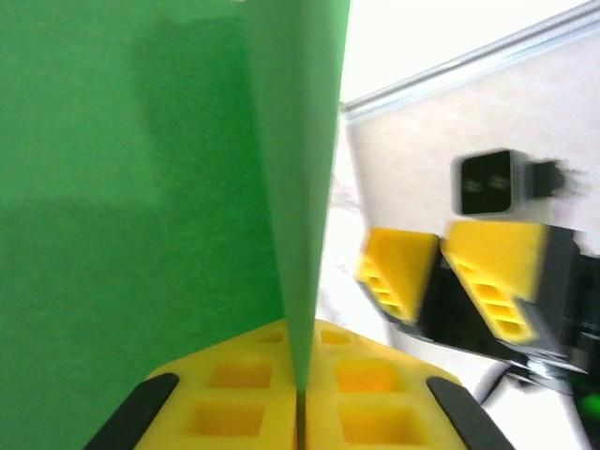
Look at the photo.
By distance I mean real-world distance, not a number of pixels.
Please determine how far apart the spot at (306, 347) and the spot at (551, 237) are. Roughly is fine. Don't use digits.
Fourteen centimetres
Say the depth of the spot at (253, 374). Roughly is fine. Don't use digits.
Seven centimetres
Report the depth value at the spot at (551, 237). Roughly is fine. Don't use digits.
Fifteen centimetres
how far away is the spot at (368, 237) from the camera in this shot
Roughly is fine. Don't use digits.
Twenty centimetres
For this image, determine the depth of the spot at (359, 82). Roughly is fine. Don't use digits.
Seventy-four centimetres
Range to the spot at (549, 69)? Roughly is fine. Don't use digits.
Sixty-four centimetres
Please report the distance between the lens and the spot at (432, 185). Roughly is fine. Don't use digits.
Seventy-two centimetres
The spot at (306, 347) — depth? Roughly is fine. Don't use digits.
Six centimetres
